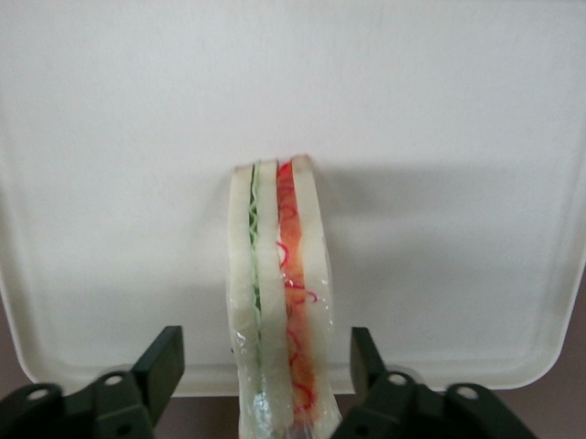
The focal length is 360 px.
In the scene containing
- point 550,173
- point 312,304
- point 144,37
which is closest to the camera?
point 312,304

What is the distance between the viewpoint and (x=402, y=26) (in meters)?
0.193

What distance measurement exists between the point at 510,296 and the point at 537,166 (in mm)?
91

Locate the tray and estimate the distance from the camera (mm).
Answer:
[439,137], 212 mm

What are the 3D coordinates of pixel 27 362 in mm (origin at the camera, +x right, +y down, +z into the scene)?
(-187, 96, 246)

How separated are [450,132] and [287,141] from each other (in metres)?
0.098

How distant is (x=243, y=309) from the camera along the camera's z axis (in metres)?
0.152

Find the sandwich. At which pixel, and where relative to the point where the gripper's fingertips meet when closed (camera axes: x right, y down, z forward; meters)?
(279, 293), offset (0.005, -0.023, -0.010)

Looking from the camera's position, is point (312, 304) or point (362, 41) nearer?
point (312, 304)

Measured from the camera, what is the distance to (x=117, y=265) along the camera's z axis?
9.08 inches

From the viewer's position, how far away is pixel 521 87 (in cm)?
20.4

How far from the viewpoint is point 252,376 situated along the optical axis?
0.148m

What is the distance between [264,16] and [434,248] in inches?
6.81

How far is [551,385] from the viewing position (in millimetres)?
272

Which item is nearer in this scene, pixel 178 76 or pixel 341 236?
pixel 178 76

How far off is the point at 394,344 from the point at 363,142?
0.480ft

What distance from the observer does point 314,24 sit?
7.52 inches

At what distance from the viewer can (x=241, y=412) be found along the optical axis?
14.9 cm

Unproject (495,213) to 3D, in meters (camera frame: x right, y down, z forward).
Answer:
(0.129, -0.007, 0.228)
